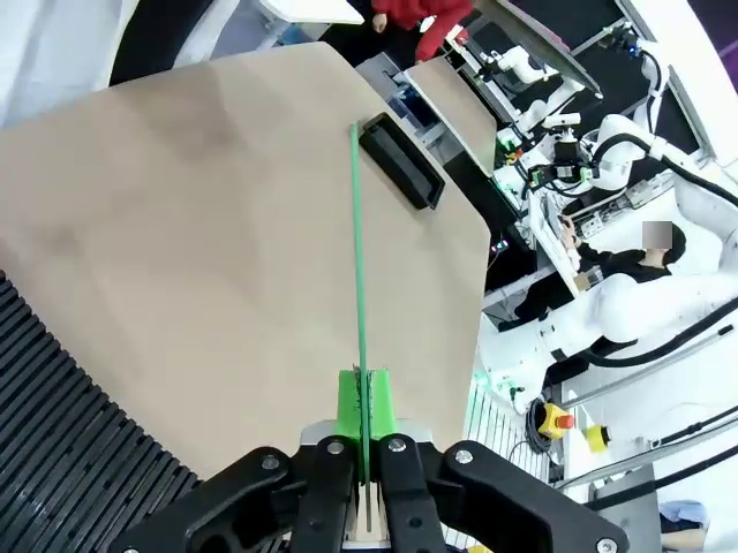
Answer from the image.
Q1. What's the range from the camera to the spot at pixel (614,297)?
(A) 1168 mm
(B) 761 mm
A1. (B)

Q2. The spot at pixel (389,315) and the spot at pixel (539,257): which is further from the camera?
(A) the spot at pixel (539,257)
(B) the spot at pixel (389,315)
A2. (A)

Q3. Could you work out the distance between the spot at pixel (445,286) and the spot at pixel (295,445)?
(A) 2185 mm
(B) 710 mm
(C) 405 mm
(D) 1246 mm
A3. (C)

Q4. What's the range from the camera to the spot at pixel (290,392)?
(A) 169 mm
(B) 116 mm
(C) 247 mm
(D) 360 mm
A4. (D)

Q5. Of the spot at pixel (445,286) and the spot at pixel (295,445), which has the smaller depth?
(A) the spot at pixel (445,286)
(B) the spot at pixel (295,445)
A5. (B)

